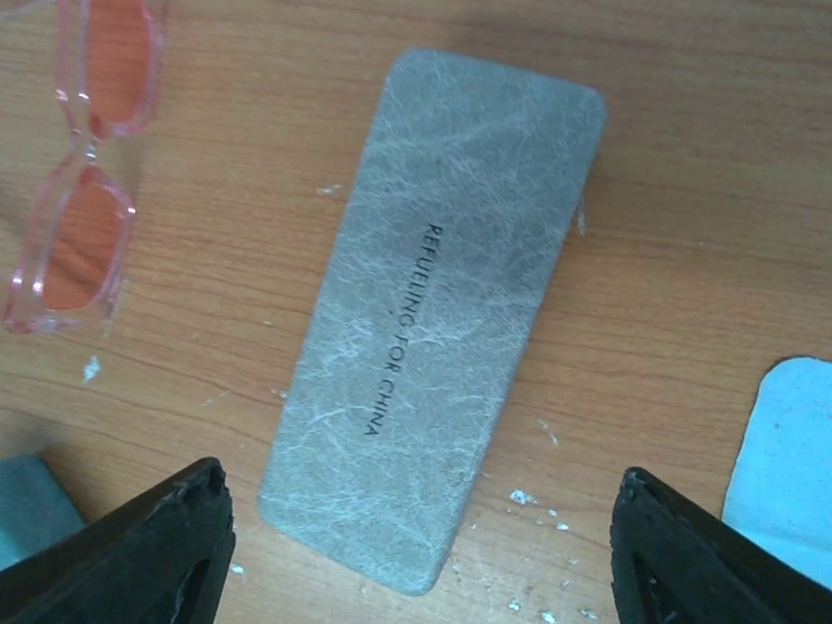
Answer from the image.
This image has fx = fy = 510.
how wide the grey case near (481, 148) is in inches?
2.5
The grey case near (481, 148) length in inches?
6.2
Let me know the depth of the grey case near (481, 148). Answer in inches.
5.7
